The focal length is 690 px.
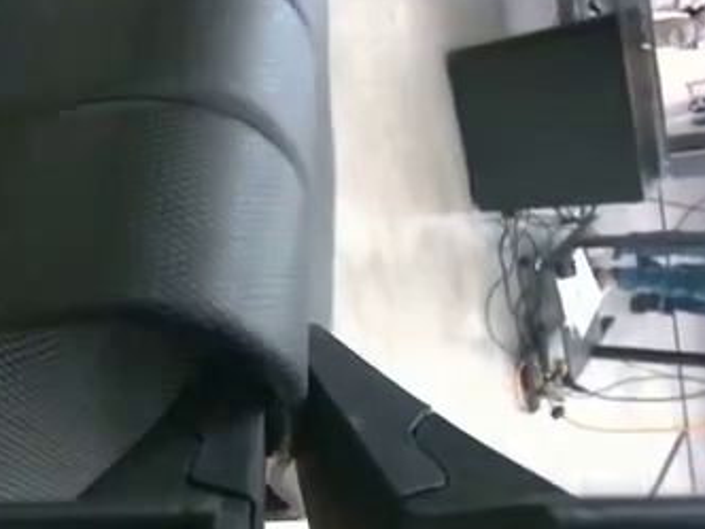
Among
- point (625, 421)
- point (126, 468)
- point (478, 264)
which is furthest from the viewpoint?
point (625, 421)

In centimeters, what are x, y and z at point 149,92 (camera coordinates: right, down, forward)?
(-2.7, -2.3, 8.8)

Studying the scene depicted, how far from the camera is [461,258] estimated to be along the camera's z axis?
259.6 centimetres

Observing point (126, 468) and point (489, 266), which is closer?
point (126, 468)

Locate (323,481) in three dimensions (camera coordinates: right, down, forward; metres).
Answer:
(-0.004, 0.026, 0.084)

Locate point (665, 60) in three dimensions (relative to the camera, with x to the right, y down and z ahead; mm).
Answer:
(1065, -710, 2589)

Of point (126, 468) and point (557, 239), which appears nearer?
point (126, 468)

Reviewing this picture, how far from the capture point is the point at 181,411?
75 mm

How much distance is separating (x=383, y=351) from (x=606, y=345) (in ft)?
4.69

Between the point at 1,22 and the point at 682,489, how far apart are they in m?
5.17

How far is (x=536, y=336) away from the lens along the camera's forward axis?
10.010 ft

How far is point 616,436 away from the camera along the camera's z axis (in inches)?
151.81

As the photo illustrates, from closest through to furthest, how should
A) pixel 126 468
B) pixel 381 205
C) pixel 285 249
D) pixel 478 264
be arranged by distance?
pixel 126 468, pixel 285 249, pixel 381 205, pixel 478 264

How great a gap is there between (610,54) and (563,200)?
1.591 ft

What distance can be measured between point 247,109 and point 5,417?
5.0cm

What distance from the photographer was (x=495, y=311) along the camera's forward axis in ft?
9.21

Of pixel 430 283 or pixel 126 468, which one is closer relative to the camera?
pixel 126 468

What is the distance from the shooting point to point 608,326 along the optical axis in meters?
3.44

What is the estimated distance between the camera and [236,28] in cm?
9.9

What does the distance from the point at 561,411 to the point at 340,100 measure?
1755mm

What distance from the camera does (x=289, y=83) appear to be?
10.2cm

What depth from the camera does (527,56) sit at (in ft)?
7.88
